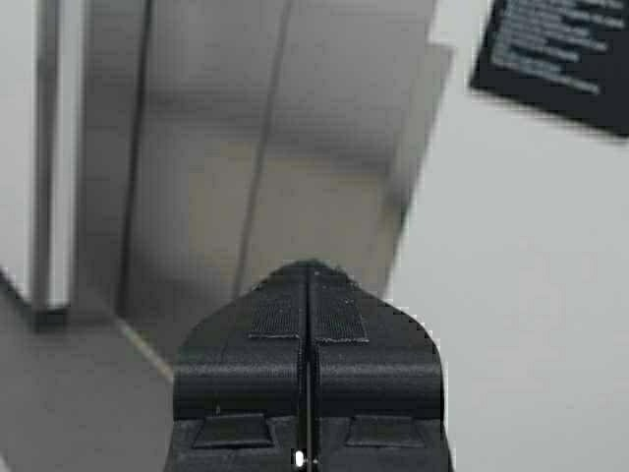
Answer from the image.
So which is further, the elevator doors located at (246,147) or the spot at pixel (373,201)? Reply in plain English.
Of the elevator doors located at (246,147) and the spot at pixel (373,201), the one farther from the camera is the elevator doors located at (246,147).

Find the depth of the black sign located at (560,60). [centimetres] Reply in plain English.
From the viewpoint of this photo, the black sign located at (560,60) is 65.0 centimetres away.

What is the depth value of the spot at pixel (230,211)? [centimetres] Reply in plain English.
The estimated depth of the spot at pixel (230,211) from the camera is 146.7 centimetres.

What's farther from the viewpoint: the spot at pixel (423,15) or the spot at pixel (359,124)? Reply in plain English.
Between the spot at pixel (423,15) and the spot at pixel (359,124), the one lying at greater depth is the spot at pixel (359,124).

Which is closer to where the photo was taken from, the spot at pixel (601,63) or the spot at pixel (125,262)? Reply in plain English.
Out of the spot at pixel (601,63) and the spot at pixel (125,262), closest to the camera is the spot at pixel (601,63).

